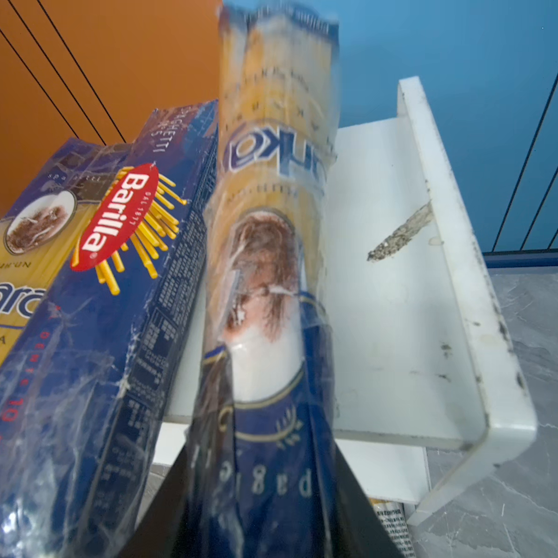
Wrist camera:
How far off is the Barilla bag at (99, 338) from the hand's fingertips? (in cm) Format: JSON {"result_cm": 7.2}
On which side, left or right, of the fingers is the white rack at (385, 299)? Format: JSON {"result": "right"}
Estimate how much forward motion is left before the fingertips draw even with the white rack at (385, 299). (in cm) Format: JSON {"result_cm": 5.9}
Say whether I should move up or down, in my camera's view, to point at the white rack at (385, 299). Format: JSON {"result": "up"}
